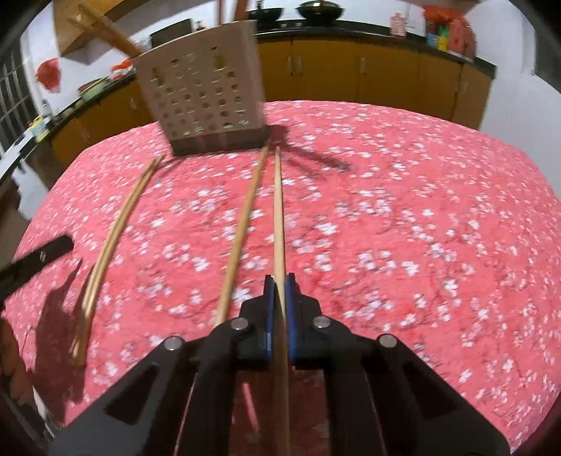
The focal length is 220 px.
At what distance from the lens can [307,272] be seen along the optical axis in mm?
136

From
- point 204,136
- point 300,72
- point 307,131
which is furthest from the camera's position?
point 300,72

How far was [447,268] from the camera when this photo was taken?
12.2 centimetres

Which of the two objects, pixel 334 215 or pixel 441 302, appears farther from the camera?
pixel 334 215

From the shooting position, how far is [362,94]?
3.630 feet

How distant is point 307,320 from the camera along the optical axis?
0.082 metres

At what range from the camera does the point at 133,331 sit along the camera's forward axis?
0.116m

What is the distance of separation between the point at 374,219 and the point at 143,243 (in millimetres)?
196

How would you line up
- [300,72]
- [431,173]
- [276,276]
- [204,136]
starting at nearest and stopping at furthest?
[276,276]
[431,173]
[204,136]
[300,72]

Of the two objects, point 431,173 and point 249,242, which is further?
point 431,173

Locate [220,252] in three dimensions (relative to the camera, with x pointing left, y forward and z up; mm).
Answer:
(43, 152, -17)

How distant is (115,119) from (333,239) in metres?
1.923

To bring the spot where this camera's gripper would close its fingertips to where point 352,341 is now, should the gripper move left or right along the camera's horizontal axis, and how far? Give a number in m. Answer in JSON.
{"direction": "right", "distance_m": 0.025}

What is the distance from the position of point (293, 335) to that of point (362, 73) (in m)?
1.434

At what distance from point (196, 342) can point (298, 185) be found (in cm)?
15.1

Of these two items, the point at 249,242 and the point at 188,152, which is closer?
the point at 249,242

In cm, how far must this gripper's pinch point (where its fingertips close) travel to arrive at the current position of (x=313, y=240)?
4.2

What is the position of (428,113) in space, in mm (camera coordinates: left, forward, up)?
(-1073, 1106, 827)

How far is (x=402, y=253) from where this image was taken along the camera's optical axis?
0.136 m

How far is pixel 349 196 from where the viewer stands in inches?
6.83

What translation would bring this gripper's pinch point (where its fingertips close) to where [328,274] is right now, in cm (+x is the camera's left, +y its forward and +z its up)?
(-3.0, 0.5, 0.7)

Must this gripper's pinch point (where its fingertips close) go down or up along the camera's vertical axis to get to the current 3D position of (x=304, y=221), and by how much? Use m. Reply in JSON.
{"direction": "up", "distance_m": 0.042}

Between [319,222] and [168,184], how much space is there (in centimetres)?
16.7

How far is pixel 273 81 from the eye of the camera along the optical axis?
42.81 inches

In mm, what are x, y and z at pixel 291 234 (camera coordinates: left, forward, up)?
(-9, 155, -4)

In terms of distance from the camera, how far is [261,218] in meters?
0.168

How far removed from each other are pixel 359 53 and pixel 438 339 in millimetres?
1403
